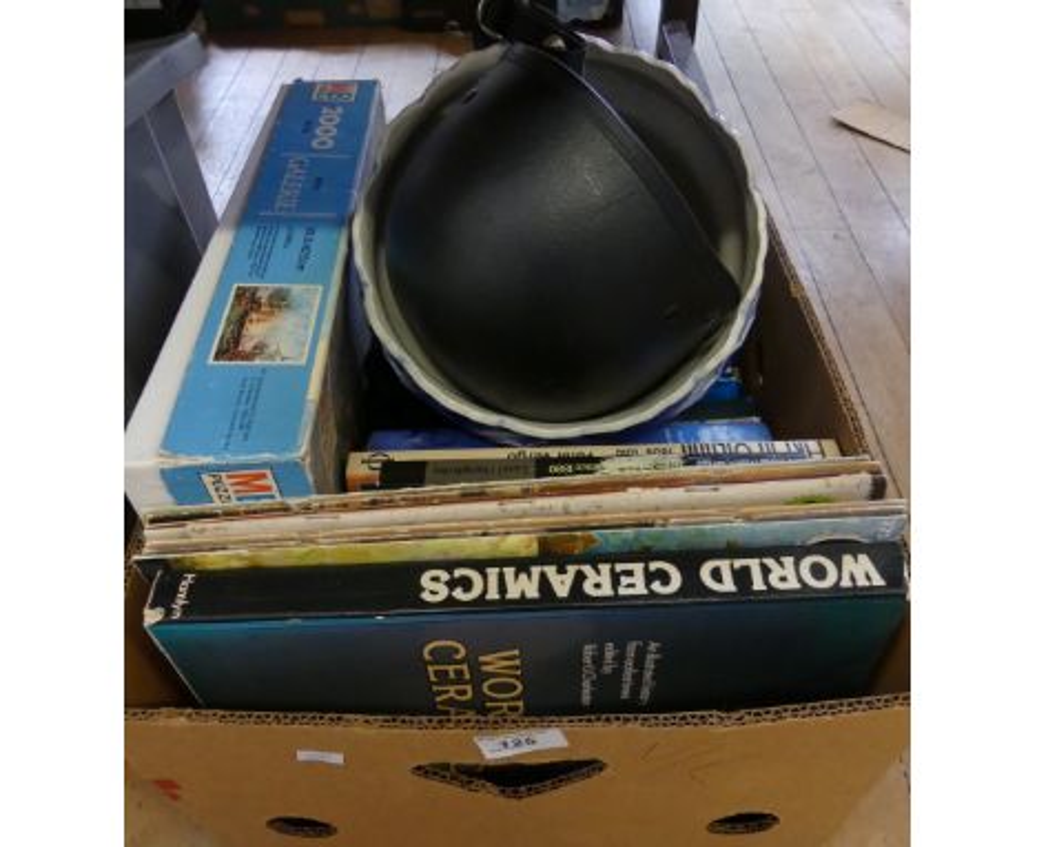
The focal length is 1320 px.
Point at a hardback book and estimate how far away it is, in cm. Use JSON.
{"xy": [537, 630], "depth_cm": 52.3}
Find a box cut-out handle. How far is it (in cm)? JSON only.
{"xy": [512, 777], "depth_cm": 60.3}
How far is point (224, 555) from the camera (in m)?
0.534
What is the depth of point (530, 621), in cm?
51.9
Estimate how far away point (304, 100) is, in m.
0.770
